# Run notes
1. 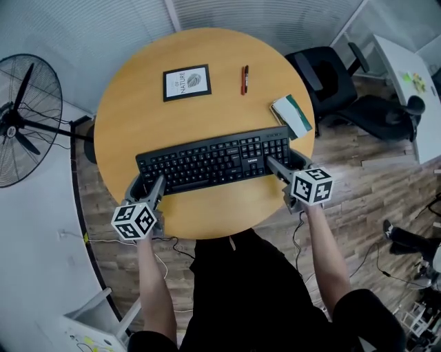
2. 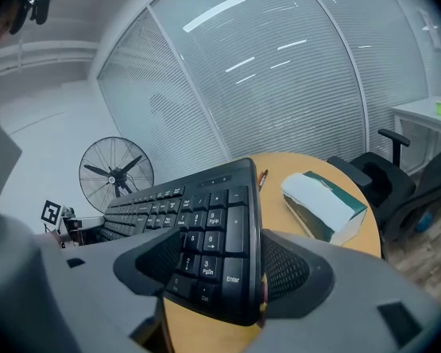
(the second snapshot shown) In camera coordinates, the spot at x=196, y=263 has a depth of 6.4 cm.
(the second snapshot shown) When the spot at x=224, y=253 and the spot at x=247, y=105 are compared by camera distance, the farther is the spot at x=247, y=105.
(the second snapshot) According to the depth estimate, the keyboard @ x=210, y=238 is 7.2 cm from the camera.
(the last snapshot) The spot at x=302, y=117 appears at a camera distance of 61.2 cm.
